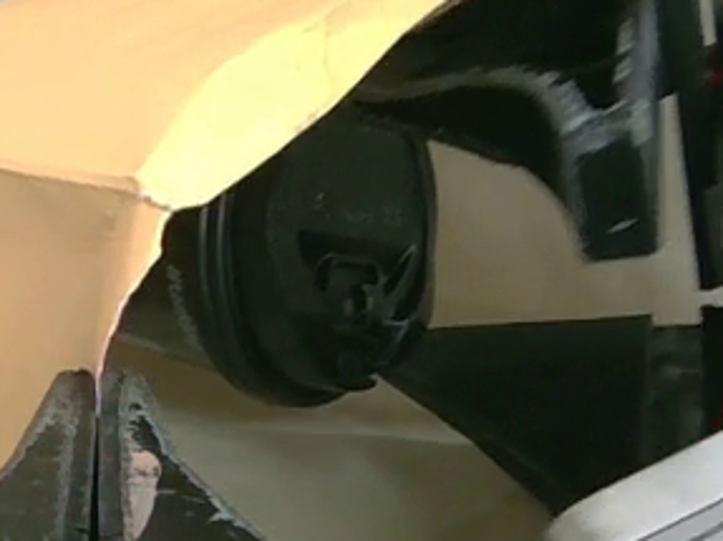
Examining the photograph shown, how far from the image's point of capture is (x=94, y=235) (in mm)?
135

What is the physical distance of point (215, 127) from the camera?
135 mm

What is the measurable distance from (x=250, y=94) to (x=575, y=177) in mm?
47

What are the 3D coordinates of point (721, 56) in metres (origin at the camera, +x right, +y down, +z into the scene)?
(0.063, -0.039, 0.216)

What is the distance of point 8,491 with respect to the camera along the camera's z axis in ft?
0.314

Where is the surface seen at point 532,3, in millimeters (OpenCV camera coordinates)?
(31, -50, 217)

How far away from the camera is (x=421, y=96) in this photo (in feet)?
0.714

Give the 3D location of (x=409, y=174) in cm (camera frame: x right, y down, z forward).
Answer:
(1.0, -2.4, 28.2)

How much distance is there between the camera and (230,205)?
0.250 meters

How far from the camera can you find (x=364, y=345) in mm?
276

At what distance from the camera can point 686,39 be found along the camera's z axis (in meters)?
0.193

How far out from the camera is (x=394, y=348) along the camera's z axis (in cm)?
28.0

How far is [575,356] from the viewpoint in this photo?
26.7 cm
